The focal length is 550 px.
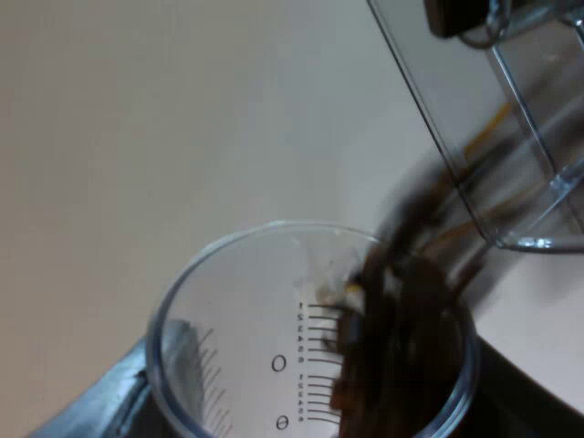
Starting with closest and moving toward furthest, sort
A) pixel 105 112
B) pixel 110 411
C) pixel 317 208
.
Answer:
pixel 110 411 < pixel 105 112 < pixel 317 208

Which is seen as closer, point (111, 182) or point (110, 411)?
point (110, 411)

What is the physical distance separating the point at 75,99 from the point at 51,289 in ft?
0.782

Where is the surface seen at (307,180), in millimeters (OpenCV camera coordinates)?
(11, -75, 782)

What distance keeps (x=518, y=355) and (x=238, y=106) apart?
0.535 meters

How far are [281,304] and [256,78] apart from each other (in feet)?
2.208

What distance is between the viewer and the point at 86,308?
71.2cm

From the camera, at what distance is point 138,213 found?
0.719 meters

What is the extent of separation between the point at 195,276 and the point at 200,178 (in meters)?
0.650

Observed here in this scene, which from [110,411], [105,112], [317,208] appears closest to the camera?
[110,411]

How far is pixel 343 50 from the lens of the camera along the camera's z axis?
2.552 feet

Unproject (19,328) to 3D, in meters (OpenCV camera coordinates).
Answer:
(-0.349, 0.119, 0.696)

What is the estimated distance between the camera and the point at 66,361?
2.337 feet

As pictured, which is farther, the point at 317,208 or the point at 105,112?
the point at 317,208

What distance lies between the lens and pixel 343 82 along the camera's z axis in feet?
2.569

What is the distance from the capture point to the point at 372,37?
788 mm

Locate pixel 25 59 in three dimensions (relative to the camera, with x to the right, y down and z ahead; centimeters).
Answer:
(-32.9, -20.8, 67.0)

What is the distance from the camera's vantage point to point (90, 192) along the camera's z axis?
2.302ft

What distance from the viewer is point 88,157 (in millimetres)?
698

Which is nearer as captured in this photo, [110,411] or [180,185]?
[110,411]

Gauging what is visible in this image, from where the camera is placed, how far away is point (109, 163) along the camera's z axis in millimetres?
705

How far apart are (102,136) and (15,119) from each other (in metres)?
0.101

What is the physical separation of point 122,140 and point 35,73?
126mm
